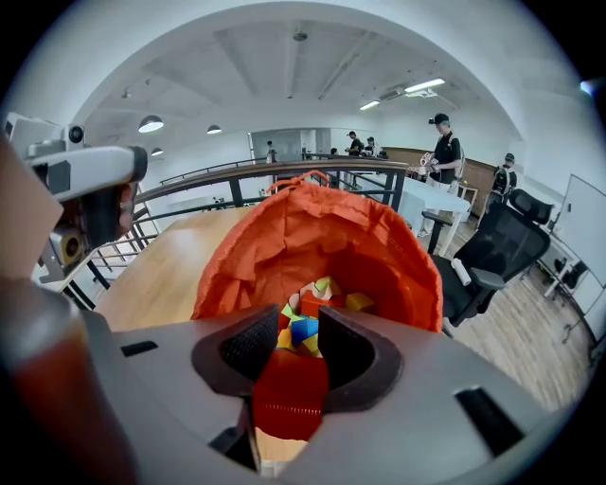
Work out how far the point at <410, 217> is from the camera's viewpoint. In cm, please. 114.0 centimeters.
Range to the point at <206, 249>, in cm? 52.3 centimeters.
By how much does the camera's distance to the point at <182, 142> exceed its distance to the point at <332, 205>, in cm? 431.7 centimeters.
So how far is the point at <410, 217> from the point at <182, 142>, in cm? 800.3 centimeters.
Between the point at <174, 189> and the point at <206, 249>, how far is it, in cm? 78.0 centimeters.
